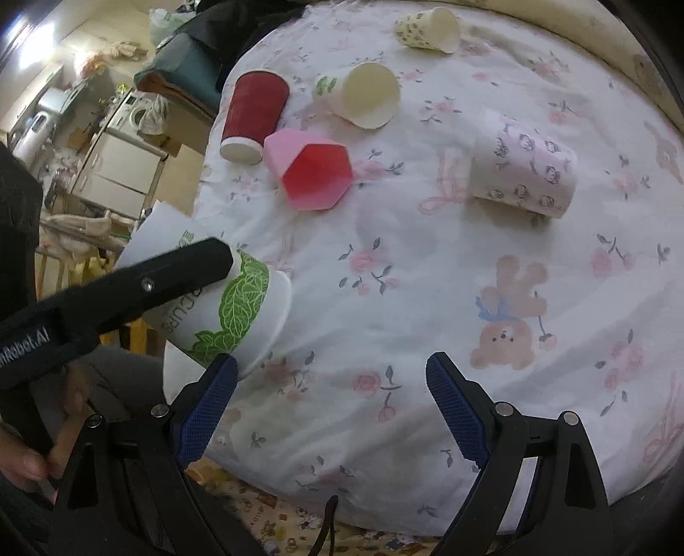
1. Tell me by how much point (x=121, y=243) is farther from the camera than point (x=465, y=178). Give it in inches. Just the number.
38.5
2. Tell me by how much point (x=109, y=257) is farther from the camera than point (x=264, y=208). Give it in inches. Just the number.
35.6
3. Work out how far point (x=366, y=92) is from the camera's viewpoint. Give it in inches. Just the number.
7.8
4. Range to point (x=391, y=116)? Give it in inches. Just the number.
8.8
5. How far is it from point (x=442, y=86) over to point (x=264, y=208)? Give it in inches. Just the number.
9.6
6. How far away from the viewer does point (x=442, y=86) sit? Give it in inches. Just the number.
8.1
